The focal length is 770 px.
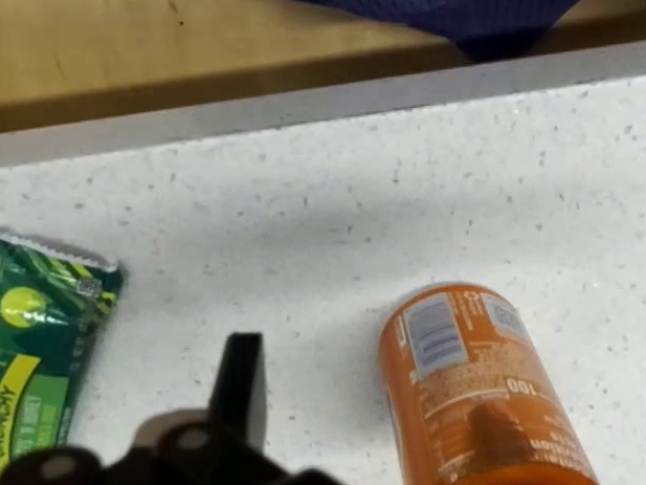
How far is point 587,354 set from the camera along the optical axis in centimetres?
31.0

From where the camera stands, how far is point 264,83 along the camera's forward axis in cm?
41.2

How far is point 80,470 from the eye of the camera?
0.346 ft

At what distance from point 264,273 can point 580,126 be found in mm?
123

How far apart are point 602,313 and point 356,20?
19.6 centimetres

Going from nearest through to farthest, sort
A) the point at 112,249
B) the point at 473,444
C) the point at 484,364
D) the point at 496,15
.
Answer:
the point at 473,444, the point at 484,364, the point at 112,249, the point at 496,15

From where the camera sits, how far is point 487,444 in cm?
21.9

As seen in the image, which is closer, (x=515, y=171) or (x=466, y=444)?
(x=466, y=444)

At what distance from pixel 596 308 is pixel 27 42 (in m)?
0.302

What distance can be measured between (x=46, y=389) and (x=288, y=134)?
0.406 feet

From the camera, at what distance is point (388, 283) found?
0.948 feet

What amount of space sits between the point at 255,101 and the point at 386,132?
2.14 inches

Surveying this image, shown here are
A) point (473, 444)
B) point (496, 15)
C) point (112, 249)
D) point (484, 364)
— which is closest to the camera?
point (473, 444)

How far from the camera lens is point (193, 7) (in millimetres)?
393

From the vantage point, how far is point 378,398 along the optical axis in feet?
1.027

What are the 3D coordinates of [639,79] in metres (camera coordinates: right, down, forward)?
(0.106, -0.055, 0.261)

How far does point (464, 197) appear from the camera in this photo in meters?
0.276

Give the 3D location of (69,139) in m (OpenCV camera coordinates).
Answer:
(-0.091, -0.037, 0.278)

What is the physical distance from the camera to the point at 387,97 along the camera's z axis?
275 millimetres

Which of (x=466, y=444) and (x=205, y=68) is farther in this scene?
(x=205, y=68)

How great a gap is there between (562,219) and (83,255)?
6.88 inches

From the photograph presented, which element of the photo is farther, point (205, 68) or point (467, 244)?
point (205, 68)

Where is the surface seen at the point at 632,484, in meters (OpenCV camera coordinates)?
(0.141, 0.110, 0.343)
